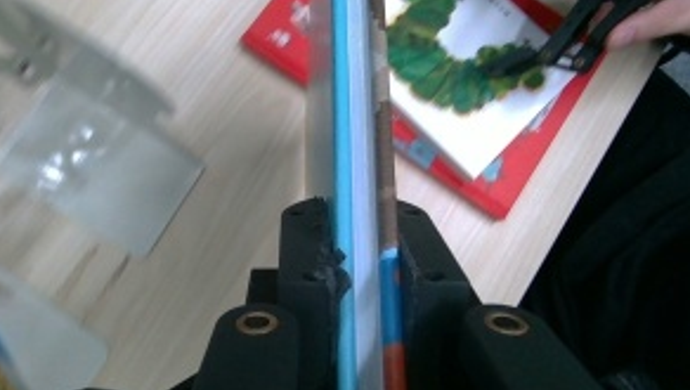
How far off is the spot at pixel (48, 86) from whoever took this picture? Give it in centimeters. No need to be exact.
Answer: The depth is 38 cm.
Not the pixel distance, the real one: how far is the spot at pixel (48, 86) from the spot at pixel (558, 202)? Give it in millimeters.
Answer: They're about 407 mm apart.
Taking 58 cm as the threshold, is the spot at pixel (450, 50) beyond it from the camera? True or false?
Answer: false
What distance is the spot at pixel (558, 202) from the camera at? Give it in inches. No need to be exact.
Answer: Approximately 17 in.
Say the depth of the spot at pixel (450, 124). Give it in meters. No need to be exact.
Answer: Maybe 0.39 m.
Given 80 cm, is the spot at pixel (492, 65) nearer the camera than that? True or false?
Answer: true
